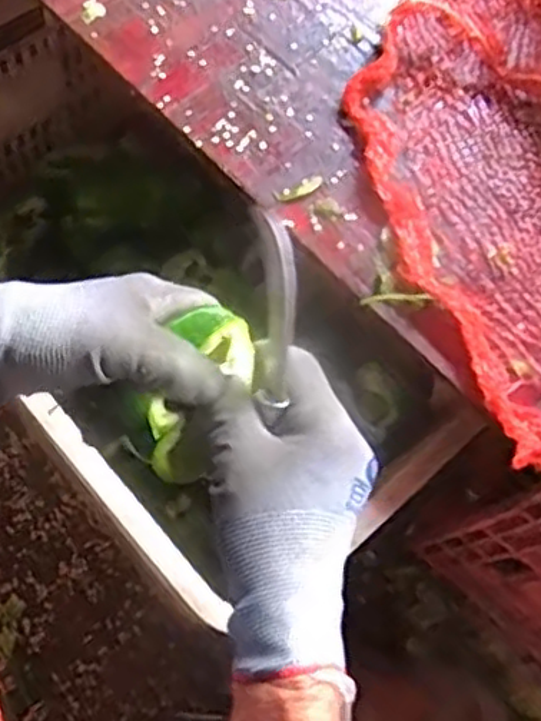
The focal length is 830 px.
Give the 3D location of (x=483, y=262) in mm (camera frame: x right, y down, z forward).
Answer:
(134, -64, 544)

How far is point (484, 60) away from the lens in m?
0.587

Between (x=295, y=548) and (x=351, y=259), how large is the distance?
0.724ft

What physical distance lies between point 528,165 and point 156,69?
0.865 ft

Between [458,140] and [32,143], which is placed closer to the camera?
[458,140]

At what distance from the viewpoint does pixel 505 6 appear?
589mm

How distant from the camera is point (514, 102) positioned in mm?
589

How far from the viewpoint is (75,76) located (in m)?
0.811

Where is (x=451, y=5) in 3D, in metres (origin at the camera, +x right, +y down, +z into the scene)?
(0.128, -0.253, 0.588)

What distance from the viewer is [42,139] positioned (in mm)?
838

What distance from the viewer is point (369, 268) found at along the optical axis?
1.750 feet

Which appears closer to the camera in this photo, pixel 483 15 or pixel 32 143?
pixel 483 15

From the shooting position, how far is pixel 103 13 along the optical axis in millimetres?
573

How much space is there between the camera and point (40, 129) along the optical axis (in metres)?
0.828

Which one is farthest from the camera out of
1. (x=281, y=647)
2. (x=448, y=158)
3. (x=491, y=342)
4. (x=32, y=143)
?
(x=32, y=143)

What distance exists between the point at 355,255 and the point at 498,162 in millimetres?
128

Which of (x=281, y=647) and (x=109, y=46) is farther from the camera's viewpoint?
(x=109, y=46)

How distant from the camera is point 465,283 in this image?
0.535 m

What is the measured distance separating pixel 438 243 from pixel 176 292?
0.205 meters

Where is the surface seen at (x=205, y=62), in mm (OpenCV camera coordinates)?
(-46, -211, 569)

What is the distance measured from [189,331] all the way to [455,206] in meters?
0.241

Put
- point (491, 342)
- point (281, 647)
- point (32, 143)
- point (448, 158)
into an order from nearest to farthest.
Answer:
point (281, 647) < point (491, 342) < point (448, 158) < point (32, 143)
